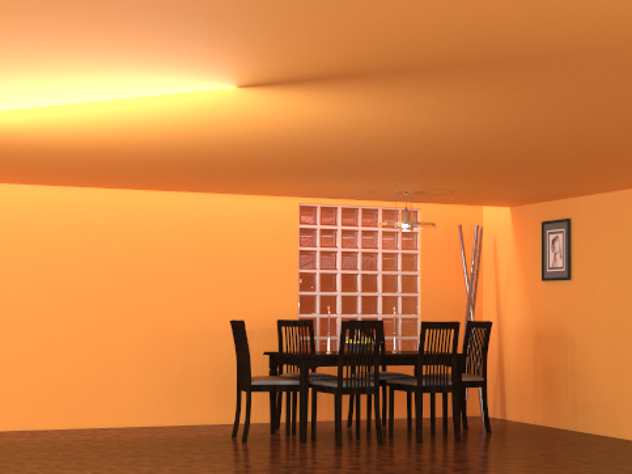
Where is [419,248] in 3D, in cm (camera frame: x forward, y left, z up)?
(956, -85, -9)

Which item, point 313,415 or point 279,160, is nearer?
point 279,160

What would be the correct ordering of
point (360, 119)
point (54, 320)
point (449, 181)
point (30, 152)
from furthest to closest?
point (54, 320), point (449, 181), point (30, 152), point (360, 119)

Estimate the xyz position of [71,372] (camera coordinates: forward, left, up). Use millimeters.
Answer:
(8391, 1774, -983)

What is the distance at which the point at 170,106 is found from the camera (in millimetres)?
4885

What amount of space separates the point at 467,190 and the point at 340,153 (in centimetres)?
206

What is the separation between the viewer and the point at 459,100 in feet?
15.4

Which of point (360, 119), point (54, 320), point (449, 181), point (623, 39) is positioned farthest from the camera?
point (54, 320)

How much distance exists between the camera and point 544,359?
8866 mm

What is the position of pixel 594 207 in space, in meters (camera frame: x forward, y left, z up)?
(8.35, -2.00, 0.21)

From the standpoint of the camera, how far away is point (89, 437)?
779 centimetres

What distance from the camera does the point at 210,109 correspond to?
494 centimetres

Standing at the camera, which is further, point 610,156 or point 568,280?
point 568,280

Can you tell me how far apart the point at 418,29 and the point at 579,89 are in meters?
1.16

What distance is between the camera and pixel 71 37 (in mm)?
3661

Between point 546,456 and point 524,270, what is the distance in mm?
2468

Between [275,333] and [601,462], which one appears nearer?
[601,462]

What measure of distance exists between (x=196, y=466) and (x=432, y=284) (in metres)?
3.68

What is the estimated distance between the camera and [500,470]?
6307mm

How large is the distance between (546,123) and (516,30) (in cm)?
178

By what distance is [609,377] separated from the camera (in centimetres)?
813

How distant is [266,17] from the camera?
11.2 feet

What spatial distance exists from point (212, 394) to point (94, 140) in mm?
3386
